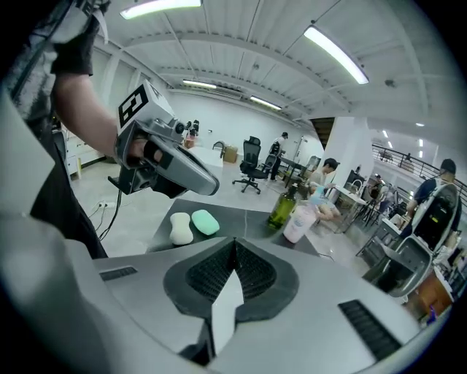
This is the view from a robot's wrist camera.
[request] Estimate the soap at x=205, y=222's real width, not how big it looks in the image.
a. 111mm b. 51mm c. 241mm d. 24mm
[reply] b. 51mm
